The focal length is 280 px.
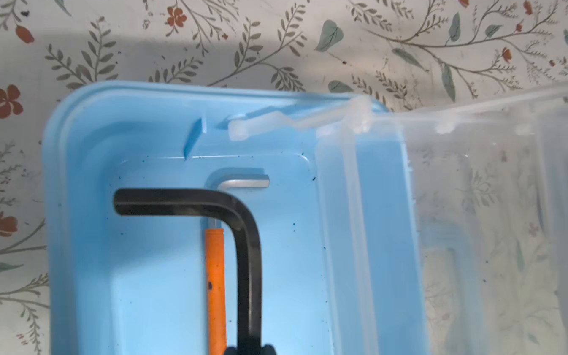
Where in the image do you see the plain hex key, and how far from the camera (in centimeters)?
(247, 262), 8.5 centimeters

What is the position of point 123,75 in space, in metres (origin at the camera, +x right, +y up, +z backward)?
(-0.097, 0.057, -0.164)

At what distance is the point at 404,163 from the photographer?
150 mm

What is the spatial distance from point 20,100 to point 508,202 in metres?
0.400

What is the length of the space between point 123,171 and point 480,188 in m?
0.307

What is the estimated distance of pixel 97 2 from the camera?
16.3 cm

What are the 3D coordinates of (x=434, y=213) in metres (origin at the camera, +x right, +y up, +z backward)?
(0.126, -0.030, -0.261)

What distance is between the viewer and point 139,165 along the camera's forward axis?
15.7cm

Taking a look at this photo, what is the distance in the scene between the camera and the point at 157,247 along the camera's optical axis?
6.08 inches

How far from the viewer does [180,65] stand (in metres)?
0.180

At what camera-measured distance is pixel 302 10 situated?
231 millimetres

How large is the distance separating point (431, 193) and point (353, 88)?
10.9 cm

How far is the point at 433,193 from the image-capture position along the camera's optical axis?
0.264 meters

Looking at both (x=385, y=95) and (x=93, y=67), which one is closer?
(x=93, y=67)

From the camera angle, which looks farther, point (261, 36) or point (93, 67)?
point (261, 36)

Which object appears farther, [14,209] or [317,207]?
[317,207]

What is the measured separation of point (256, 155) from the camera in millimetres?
191

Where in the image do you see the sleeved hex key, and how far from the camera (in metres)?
(215, 280), 0.162 metres

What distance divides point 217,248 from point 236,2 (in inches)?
6.27
